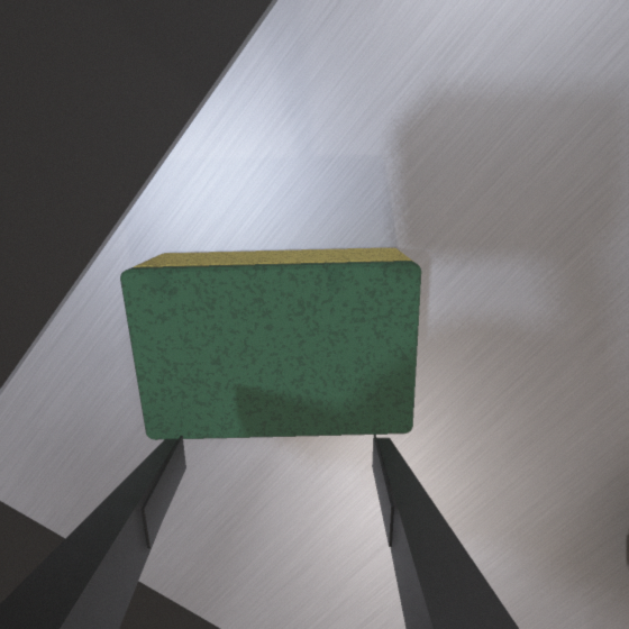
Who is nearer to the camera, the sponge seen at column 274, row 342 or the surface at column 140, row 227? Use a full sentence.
Between the surface at column 140, row 227 and the sponge seen at column 274, row 342, the nearer to the camera turns out to be the sponge seen at column 274, row 342.
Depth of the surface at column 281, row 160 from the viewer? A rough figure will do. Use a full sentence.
The distance between the lens and the surface at column 281, row 160 is 16 centimetres.
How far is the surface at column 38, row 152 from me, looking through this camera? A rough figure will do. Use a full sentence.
The surface at column 38, row 152 has a depth from the camera of 88 centimetres.
